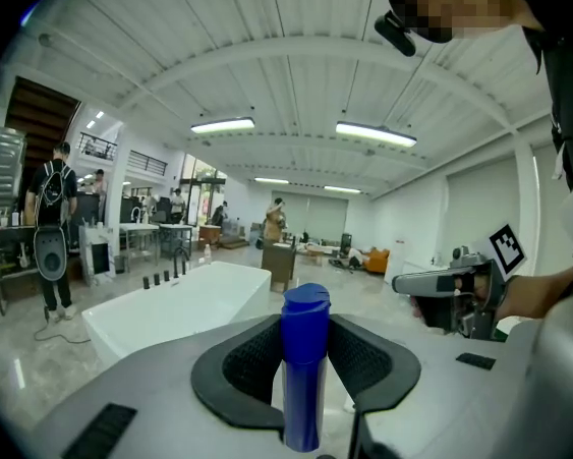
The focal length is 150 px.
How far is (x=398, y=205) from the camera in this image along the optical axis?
3739 mm

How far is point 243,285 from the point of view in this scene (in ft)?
4.141

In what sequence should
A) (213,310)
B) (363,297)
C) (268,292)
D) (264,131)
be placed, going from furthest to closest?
(264,131) > (363,297) > (268,292) > (213,310)

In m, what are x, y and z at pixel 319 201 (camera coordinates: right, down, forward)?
(1.121, -1.003, 5.254)

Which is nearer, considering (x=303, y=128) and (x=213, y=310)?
(x=213, y=310)

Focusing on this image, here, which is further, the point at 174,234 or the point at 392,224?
the point at 392,224

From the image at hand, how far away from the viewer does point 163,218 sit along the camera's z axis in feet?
11.912

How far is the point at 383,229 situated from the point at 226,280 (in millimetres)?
4921

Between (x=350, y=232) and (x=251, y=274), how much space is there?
4460 millimetres

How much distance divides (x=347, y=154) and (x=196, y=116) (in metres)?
3.131

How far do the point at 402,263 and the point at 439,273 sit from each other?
156.42 inches

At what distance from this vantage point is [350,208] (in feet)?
16.796

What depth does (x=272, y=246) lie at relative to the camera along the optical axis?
7.701 ft

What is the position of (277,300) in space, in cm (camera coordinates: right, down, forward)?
(-14.6, 103.8, 211.6)

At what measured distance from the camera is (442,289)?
128mm

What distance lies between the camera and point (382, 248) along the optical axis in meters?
4.392

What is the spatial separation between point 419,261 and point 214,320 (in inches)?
142.98

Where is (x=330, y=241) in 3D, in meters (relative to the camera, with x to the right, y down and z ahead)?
(1.557, 0.429, 5.330)

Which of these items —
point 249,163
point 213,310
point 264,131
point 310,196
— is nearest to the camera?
point 213,310

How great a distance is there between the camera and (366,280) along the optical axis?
134.71 inches

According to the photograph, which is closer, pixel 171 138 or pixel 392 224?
pixel 171 138

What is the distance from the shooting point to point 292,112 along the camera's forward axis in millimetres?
2134

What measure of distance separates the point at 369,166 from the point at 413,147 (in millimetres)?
1347
